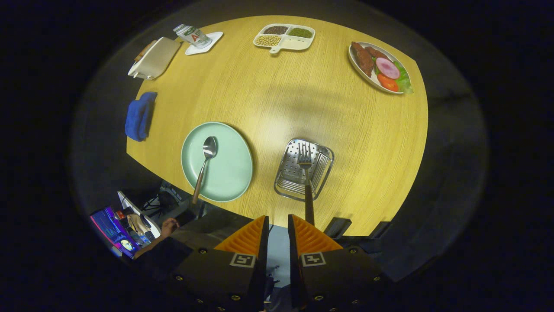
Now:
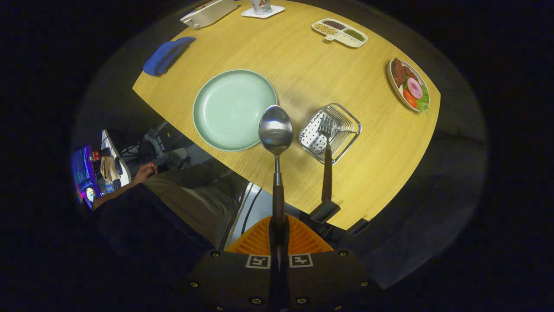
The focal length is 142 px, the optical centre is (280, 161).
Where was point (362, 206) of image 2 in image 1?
[376, 211]
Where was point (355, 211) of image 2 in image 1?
[370, 218]
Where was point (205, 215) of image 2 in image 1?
hidden
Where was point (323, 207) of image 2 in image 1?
[333, 224]
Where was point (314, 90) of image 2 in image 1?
[281, 119]
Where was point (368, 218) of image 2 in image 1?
[388, 219]
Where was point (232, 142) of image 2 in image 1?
[227, 192]
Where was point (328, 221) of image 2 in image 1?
[344, 234]
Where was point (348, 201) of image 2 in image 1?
[359, 212]
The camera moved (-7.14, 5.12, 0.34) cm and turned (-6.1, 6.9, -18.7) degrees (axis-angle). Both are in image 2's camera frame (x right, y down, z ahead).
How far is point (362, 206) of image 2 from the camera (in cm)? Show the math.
Same point in image 1: (376, 211)
Lens distortion: too large to triangulate
Depth by eye ≈ 35.8 cm
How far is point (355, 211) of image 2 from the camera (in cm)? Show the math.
Same point in image 1: (370, 218)
Lens distortion: too large to triangulate
Depth by eye ≈ 36.5 cm
